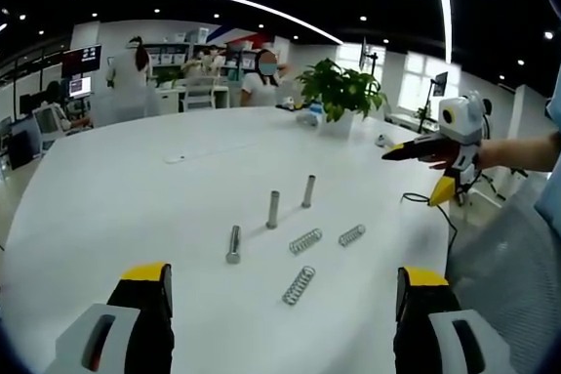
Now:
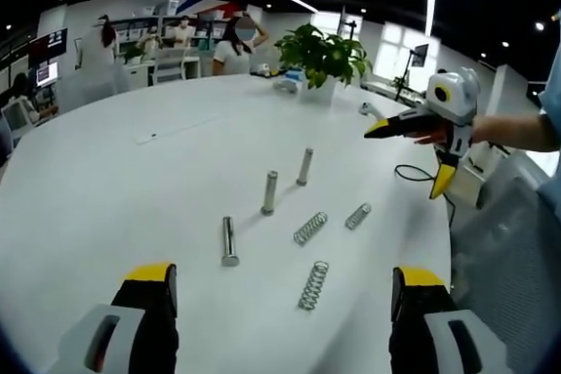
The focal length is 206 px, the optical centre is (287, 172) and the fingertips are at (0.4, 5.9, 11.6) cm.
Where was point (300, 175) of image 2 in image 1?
[305, 198]
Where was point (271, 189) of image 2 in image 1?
[275, 207]
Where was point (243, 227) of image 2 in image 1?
[249, 236]
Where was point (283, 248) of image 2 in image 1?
[280, 256]
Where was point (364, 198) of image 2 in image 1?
[360, 220]
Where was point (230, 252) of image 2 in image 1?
[234, 252]
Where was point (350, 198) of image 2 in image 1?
[348, 219]
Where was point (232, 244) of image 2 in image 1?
[237, 248]
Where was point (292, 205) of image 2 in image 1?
[293, 222]
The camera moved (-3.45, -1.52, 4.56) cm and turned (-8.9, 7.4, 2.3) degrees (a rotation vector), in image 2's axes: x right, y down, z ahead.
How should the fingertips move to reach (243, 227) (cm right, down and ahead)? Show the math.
Same point in image 1: (249, 236)
Lens distortion: small
Without the rotation = (249, 236) rotated by (8.9, -7.4, -2.3) degrees = (225, 206)
Disparity in y = 206 - 227 = -21 px
Pixels from centre = 206 - 172 = 34 px
Depth = (focal length * move down - pixels from centre * move ahead) / disparity = (206 * (-1.52) - 34 * 4.56) / (-21) = (-313.12 - 155.04) / (-21) = -468.16 / (-21) = 22.3 cm
Right of the camera ~ -4.9 cm
Down from the camera ~ 6.2 cm
Offset = (right, down, depth) - fingertips = (-4.9, 6.2, 22.3) - (0.4, 5.9, 11.6) = (-5.3, 0.3, 10.7) cm
Between the fingers? no
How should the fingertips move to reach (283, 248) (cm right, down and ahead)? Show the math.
Same point in image 1: (280, 256)
Lens distortion: small
Without the rotation = (280, 256) rotated by (8.9, -7.4, -2.3) degrees = (257, 222)
Disparity in x = 257 - 283 = -26 px
Pixels from centre = 257 - 287 = -30 px
Depth = (focal length * move right - pixels from centre * move ahead) / disparity = (206 * (-3.45) - (-30) * 4.56) / (-26) = (-710.7 - (-136.8)) / (-26) = -573.9 / (-26) = 22.1 cm
Right of the camera ~ -0.4 cm
Down from the camera ~ 8.6 cm
Offset = (right, down, depth) - fingertips = (-0.4, 8.6, 22.1) - (0.4, 5.9, 11.6) = (-0.8, 2.7, 10.5) cm
Between the fingers? no
